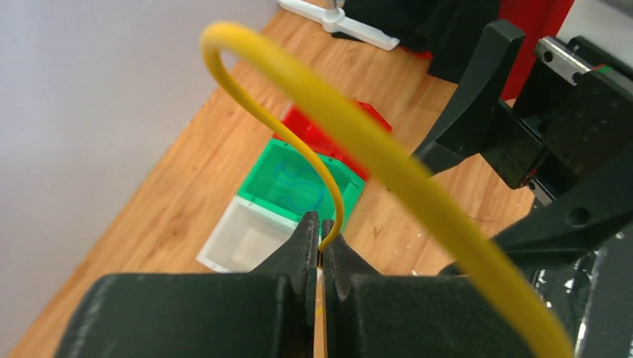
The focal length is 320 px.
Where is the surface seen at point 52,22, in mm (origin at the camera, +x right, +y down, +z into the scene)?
(-396, -236, 468)

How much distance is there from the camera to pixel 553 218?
6.07 inches

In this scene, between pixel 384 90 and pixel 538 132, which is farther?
pixel 384 90

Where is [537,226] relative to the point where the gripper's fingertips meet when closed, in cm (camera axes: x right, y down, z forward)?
(10.8, 0.3, 1.0)

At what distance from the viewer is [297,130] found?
0.630m

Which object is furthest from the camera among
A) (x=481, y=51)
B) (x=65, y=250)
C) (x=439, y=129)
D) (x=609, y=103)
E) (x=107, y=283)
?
(x=65, y=250)

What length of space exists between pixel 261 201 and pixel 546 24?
0.448m

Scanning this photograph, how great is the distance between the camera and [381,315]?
0.032m

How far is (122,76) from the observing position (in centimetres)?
58.1

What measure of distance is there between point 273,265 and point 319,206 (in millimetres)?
499

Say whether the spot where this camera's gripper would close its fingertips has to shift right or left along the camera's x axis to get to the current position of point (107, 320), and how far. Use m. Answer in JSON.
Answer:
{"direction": "left", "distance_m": 0.020}

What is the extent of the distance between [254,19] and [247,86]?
0.625 ft

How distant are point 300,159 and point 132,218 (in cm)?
38.1

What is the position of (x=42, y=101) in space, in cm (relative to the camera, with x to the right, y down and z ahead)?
(-43.4, -12.6, 49.3)

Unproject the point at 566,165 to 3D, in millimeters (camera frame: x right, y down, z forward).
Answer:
(133, -9, 173)

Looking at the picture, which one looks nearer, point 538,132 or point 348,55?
point 538,132

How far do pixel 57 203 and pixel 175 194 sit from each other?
0.195 meters

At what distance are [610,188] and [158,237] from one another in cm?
67.2

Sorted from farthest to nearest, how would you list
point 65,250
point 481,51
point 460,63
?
point 65,250, point 460,63, point 481,51

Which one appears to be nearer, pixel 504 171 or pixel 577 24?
pixel 577 24

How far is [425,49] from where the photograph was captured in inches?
25.06

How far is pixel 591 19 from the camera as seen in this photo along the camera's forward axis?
149 millimetres

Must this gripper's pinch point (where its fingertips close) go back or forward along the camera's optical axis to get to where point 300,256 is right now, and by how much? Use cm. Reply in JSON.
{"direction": "back", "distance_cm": 5.5}

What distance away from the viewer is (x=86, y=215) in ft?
2.037

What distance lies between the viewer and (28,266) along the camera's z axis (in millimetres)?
564

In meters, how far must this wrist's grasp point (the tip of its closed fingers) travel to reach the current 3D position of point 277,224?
0.403

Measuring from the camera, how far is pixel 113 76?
0.568 metres
